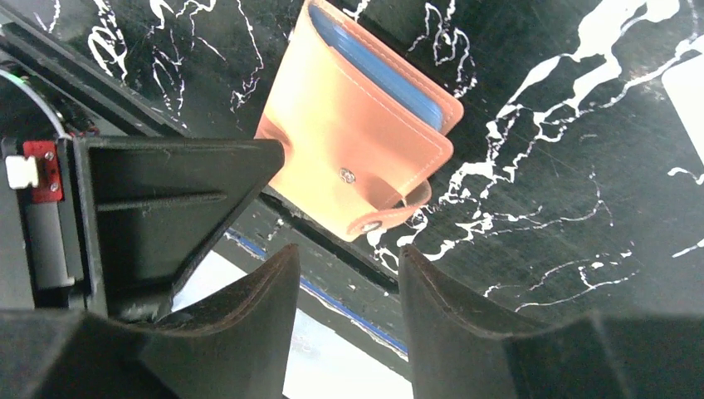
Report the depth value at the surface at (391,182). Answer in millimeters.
163
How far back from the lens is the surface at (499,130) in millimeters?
142
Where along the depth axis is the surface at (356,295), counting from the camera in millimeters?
299
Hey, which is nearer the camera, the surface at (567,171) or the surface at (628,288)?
surface at (567,171)
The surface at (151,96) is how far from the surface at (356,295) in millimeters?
208
